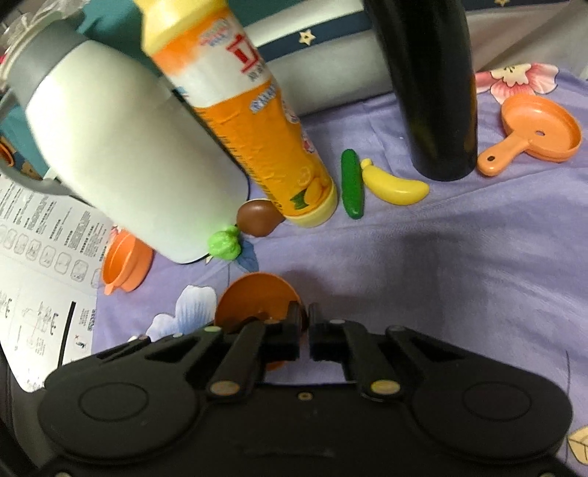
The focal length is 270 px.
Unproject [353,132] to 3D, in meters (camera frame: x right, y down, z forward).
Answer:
(0.053, -0.119, 0.275)

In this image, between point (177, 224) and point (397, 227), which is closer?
point (397, 227)

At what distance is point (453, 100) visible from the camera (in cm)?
14.5

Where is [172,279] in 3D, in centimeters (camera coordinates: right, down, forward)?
(-15.7, 4.4, 29.6)

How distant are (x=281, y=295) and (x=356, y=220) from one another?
0.099m

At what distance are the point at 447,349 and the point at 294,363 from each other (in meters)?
0.143

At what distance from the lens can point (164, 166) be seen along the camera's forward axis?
0.210 metres

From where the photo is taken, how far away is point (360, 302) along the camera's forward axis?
19.2 cm

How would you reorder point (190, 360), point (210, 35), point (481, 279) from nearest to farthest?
point (190, 360), point (210, 35), point (481, 279)

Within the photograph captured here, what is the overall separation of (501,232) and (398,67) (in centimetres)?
13.7

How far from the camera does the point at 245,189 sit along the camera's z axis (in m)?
0.300

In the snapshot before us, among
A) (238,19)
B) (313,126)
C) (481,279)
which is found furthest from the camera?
(313,126)

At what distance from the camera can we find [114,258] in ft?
1.132

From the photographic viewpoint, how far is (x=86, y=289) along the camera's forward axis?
0.387 metres

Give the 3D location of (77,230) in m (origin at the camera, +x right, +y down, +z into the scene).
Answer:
(-0.466, -0.024, 0.418)

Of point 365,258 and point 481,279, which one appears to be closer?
point 481,279

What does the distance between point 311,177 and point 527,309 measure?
184 mm

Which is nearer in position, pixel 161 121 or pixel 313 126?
pixel 161 121

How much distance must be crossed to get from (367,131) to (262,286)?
200 mm

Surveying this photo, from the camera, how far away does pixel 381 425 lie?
4.4 centimetres

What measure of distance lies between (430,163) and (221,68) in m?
0.169

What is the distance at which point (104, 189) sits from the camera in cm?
19.2

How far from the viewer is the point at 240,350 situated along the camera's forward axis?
0.074 metres
